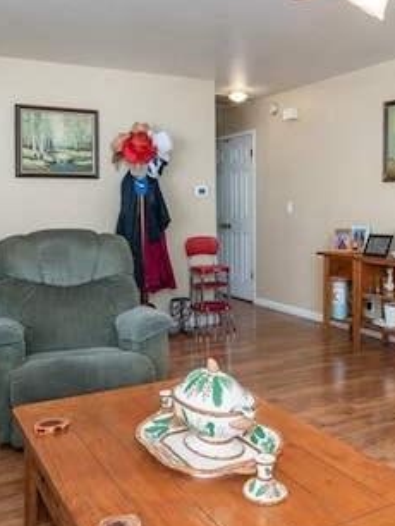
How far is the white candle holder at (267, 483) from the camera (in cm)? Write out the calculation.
Endpoints: (265, 454), (265, 505)
Actual span ≈ 11.6 cm
Span in pixels = 505 − 454 = 51 px
Focal length ≈ 550 px
Distance = focal length × actual span / span in pixels = 550 × 11.6 / 51 = 125.1 cm
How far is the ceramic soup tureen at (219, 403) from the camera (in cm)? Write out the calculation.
Endpoints: (212, 358), (212, 458)
Actual span ≈ 24.7 cm
Span in pixels = 458 − 358 = 100 px
Distance = focal length × actual span / span in pixels = 550 × 24.7 / 100 = 135.8 cm
